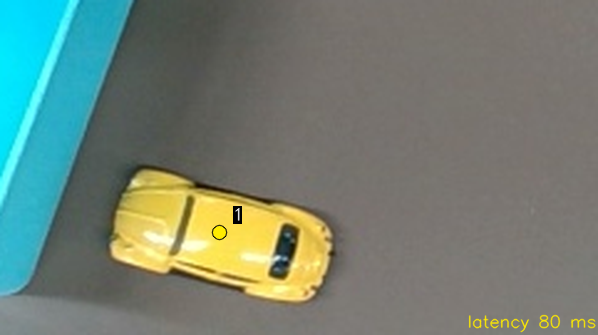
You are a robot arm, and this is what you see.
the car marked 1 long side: 11 centimeters
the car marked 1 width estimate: 4 centimeters
